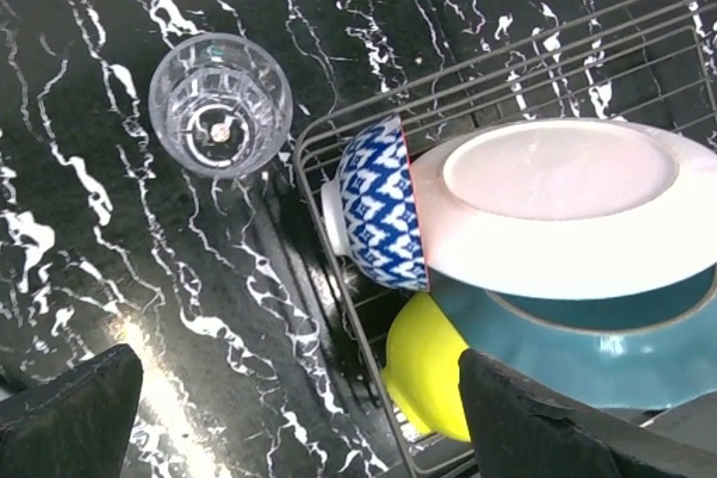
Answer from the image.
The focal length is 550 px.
Pushing it toward the image centre, which direction does the teal plate at pixel (663, 348) go: right or left? Left
Which half of the picture would contain the part of the teal plate at pixel (663, 348), right or left, after a flip that keeps the top and bottom edges where they are? Left
